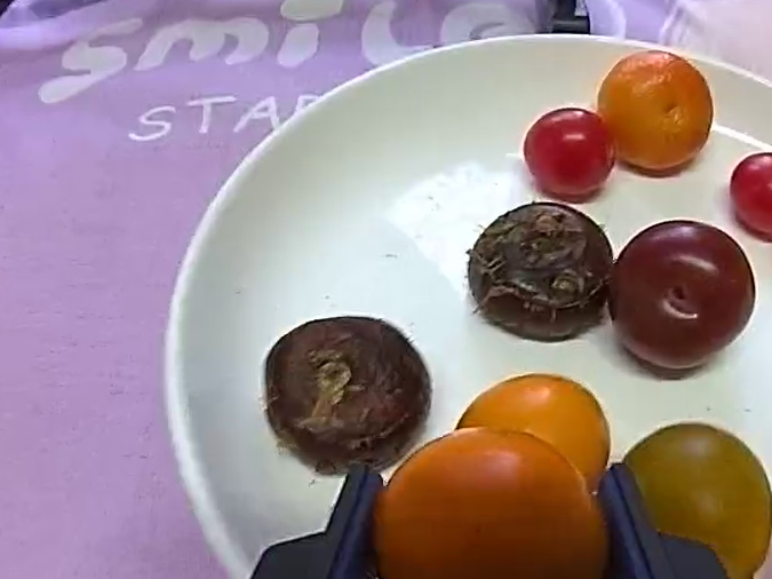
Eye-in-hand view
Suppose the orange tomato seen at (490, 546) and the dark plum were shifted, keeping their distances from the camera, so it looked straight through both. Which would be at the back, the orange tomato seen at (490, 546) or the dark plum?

The dark plum

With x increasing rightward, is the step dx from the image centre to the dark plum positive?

Yes

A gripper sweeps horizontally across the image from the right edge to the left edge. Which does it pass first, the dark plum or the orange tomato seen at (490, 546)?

The dark plum

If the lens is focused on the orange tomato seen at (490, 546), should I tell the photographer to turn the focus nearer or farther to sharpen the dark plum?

Farther

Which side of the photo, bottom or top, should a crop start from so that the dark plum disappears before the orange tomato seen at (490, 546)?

Top

